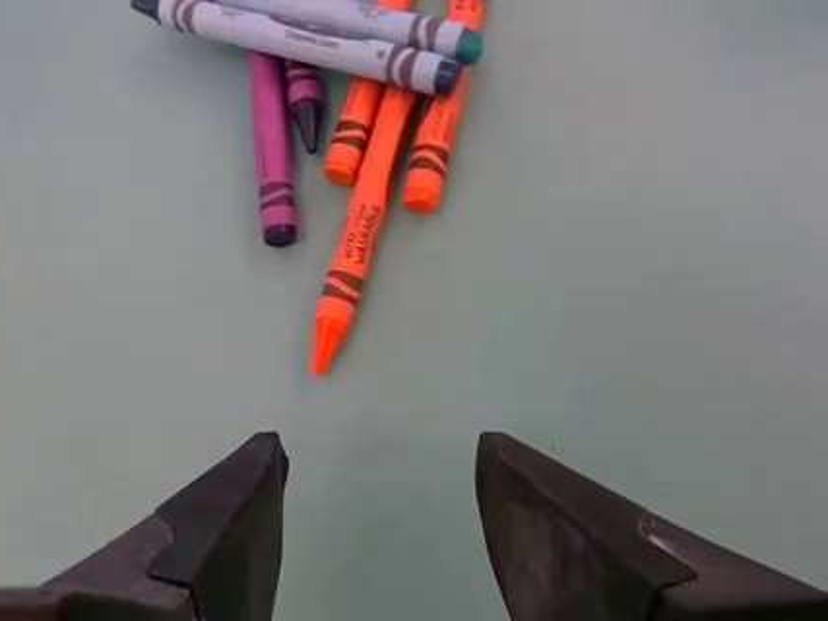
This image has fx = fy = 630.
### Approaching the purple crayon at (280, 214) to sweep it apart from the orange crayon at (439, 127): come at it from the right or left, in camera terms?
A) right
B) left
A) right

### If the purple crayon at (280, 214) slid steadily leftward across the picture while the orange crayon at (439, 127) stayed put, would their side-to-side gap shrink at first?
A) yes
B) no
B) no

